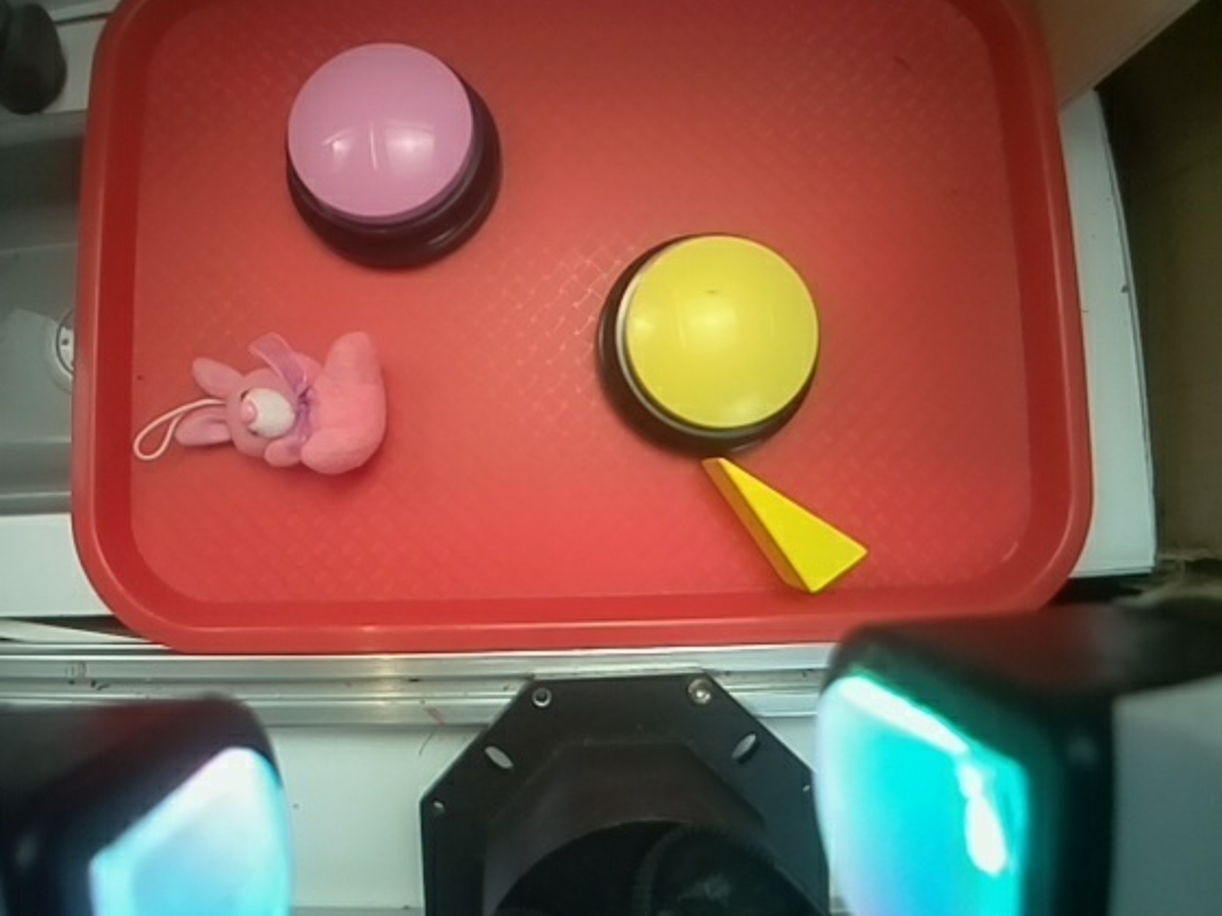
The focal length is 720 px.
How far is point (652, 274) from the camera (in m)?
0.260
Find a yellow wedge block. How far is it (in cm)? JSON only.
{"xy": [784, 528], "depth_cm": 27.3}
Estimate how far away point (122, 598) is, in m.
0.268
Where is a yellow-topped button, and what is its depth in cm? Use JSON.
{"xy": [715, 339], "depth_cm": 25.8}
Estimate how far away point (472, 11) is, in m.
0.299
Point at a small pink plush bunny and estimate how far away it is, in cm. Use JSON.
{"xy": [294, 404], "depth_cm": 26.0}
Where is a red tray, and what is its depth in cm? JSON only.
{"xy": [548, 584], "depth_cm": 28.7}
